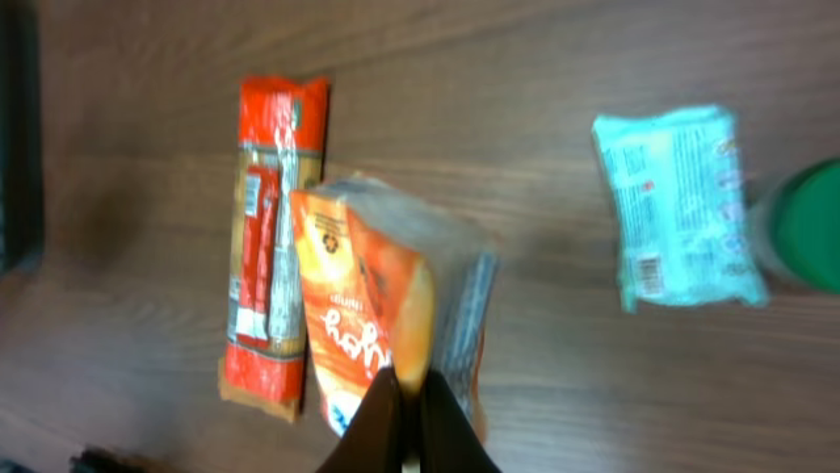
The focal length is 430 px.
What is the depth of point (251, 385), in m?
0.384
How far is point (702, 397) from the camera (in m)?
0.282
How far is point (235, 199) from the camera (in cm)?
38.1
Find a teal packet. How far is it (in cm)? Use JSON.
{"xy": [670, 153], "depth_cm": 25.8}
